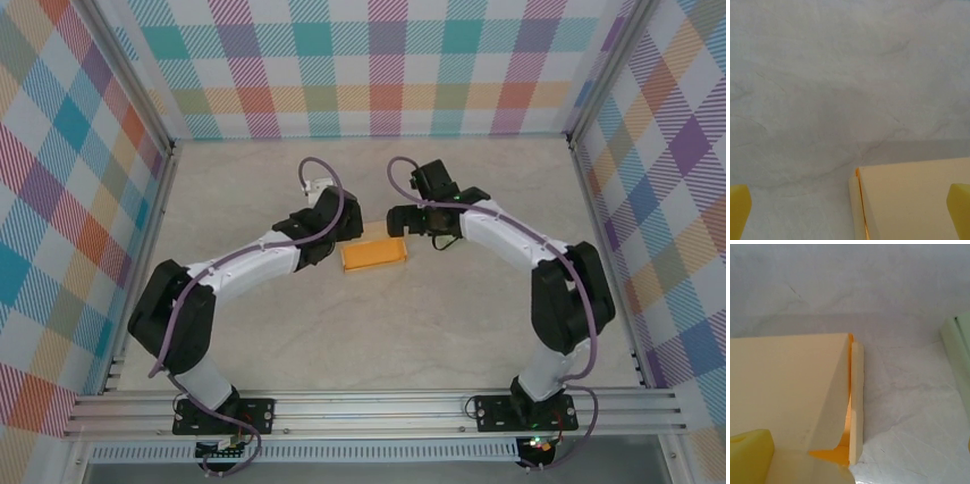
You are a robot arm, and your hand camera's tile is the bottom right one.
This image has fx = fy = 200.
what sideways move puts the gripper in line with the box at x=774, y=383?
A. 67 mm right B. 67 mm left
B
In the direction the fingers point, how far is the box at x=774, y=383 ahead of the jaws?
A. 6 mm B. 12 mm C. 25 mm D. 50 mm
D
